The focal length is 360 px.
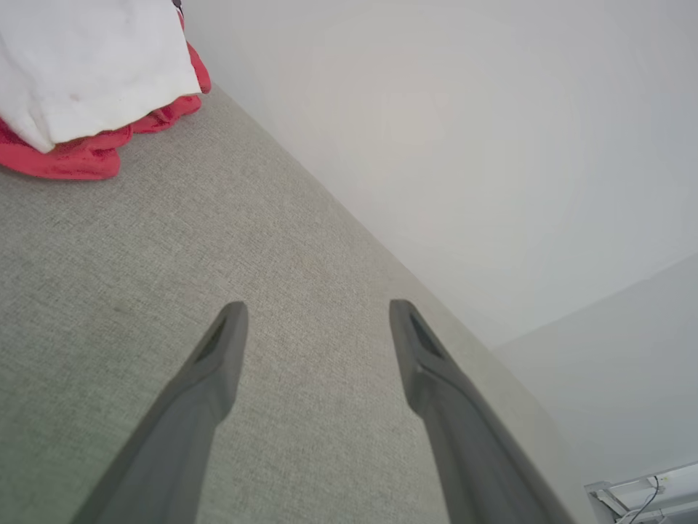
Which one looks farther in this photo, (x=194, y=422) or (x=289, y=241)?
(x=289, y=241)

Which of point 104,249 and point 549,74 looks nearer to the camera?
point 104,249

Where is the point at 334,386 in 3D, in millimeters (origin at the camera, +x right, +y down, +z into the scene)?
(-9, 74, 214)

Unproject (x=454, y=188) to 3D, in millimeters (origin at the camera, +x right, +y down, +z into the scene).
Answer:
(173, -121, 596)

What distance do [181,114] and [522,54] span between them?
1.456 ft

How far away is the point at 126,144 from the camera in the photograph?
7.84 inches

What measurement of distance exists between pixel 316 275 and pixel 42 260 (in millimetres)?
162

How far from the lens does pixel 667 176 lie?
58.3 centimetres

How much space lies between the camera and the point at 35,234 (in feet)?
0.461

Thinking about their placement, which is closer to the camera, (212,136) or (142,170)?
(142,170)

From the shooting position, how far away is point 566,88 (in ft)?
1.616

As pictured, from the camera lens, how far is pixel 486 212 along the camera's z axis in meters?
0.626

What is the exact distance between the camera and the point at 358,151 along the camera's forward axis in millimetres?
554

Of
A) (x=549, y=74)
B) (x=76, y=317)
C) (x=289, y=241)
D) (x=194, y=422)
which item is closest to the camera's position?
(x=194, y=422)

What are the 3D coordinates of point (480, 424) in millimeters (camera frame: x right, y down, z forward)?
(23, 29, 65)

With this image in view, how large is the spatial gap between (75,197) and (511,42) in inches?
20.29

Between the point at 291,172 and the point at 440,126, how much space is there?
296 mm

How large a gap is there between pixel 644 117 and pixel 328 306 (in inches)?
22.61

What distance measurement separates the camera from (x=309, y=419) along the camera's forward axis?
192 mm

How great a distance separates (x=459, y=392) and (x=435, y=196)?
0.566 metres

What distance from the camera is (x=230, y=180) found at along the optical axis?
0.816 ft

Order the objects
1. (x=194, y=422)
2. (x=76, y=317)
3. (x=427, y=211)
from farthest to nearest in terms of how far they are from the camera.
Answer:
1. (x=427, y=211)
2. (x=76, y=317)
3. (x=194, y=422)

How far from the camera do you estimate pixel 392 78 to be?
48.3 centimetres
